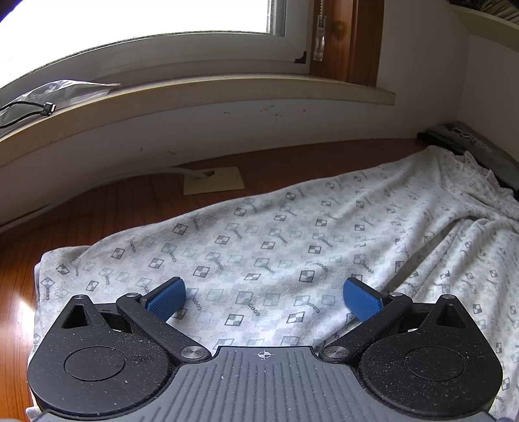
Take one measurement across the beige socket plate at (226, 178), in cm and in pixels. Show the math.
Physical size ≈ 6.8 cm
Opposite edges: (184, 183), (241, 177)
Apparent size = √((241 - 184)² + (183 - 177)²) = 57 px
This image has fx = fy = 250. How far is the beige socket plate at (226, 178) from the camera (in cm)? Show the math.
Depth = focal length × physical size / apparent size = 250 × 6.8 / 57 = 29.8 cm
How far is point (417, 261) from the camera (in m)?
0.18
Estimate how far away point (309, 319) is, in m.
0.14
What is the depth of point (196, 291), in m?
0.15
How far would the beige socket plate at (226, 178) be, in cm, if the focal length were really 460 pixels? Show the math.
Depth = focal length × physical size / apparent size = 460 × 6.8 / 57 = 54.9 cm
